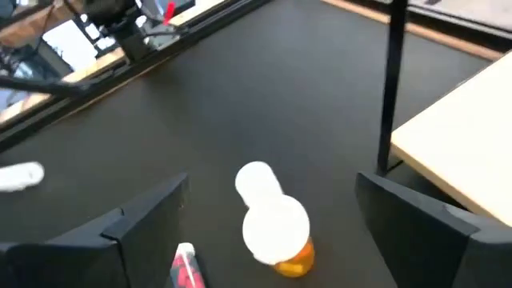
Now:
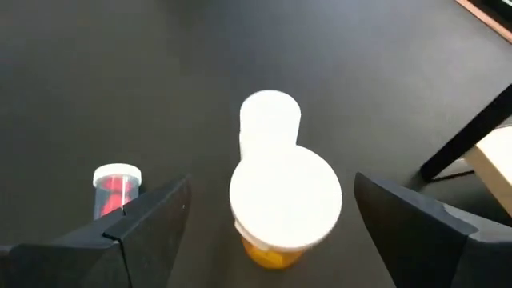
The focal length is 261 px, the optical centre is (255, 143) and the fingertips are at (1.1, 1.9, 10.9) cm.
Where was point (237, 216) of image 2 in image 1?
[252, 252]
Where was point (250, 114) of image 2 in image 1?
[243, 183]
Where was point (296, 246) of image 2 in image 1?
[293, 256]
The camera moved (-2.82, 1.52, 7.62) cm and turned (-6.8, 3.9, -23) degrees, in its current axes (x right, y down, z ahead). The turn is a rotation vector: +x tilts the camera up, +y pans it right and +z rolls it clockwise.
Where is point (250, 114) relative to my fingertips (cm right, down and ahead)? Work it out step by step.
In image 1: (243, 183)
Lens distortion: small
With the camera's turn undone = (243, 183) rotated by (6.8, -3.9, 23) degrees = (217, 141)
Parallax in x = 217 - 250 = -33 px
Pixels from centre = 217 - 255 = -38 px
Depth = (focal length × move right - pixels from centre × move ahead) / parallax = (261 × (-2.82) - (-38) × 7.62) / (-33) = (-736.02 - (-289.56)) / (-33) = -446.46 / (-33) = 13.5 cm
Right of the camera = (x - centre x) × depth / focal length = (250 - 255) × 13.5 / 261 = -0.3 cm
Down from the camera = (y - centre y) × depth / focal length = (114 - 143) × 13.5 / 261 = -1.5 cm
From the fingertips = (right, down, depth) - fingertips = (-0.3, -1.5, 13.5) - (1.1, 1.9, 10.9) = (-1.4, -3.4, 2.6) cm
Is that point where the fingertips would close? no
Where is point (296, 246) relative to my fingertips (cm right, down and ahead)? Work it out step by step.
In image 1: (293, 256)
Lens distortion: small
With the camera's turn undone = (293, 256) rotated by (6.8, -3.9, 23) degrees = (235, 223)
Parallax in x = 235 - 296 = -61 px
Pixels from centre = 235 - 255 = -20 px
Depth = (focal length × move right - pixels from centre × move ahead) / parallax = (261 × (-2.82) - (-20) × 7.62) / (-61) = (-736.02 - (-152.4)) / (-61) = -583.62 / (-61) = 9.6 cm
Right of the camera = (x - centre x) × depth / focal length = (296 - 255) × 9.6 / 261 = 1.5 cm
Down from the camera = (y - centre y) × depth / focal length = (246 - 143) × 9.6 / 261 = 3.8 cm
From the fingertips = (right, down, depth) - fingertips = (1.5, 3.8, 9.6) - (1.1, 1.9, 10.9) = (0.4, 1.9, -1.3) cm
Is that point where the fingertips would close? maybe
